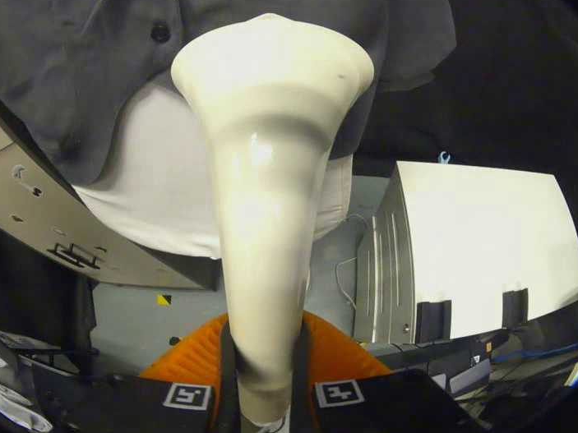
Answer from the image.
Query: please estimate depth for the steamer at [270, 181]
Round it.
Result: 11 centimeters from the camera.
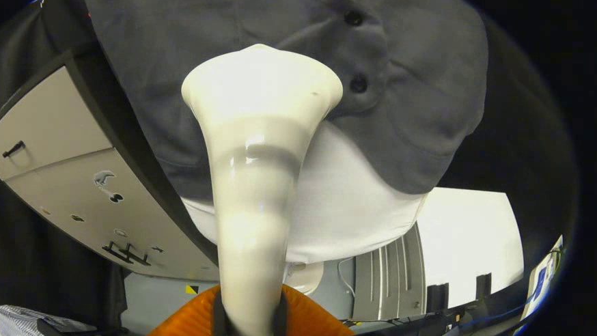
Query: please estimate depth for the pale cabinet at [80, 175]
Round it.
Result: 23 centimeters from the camera.
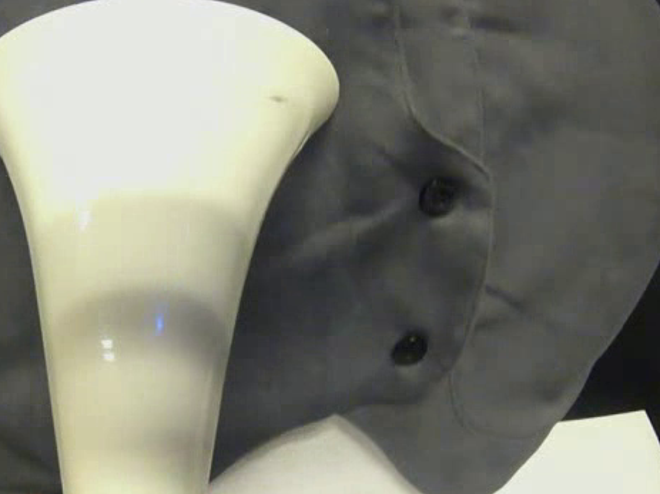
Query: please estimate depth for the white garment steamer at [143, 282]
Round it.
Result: 9 centimeters from the camera.
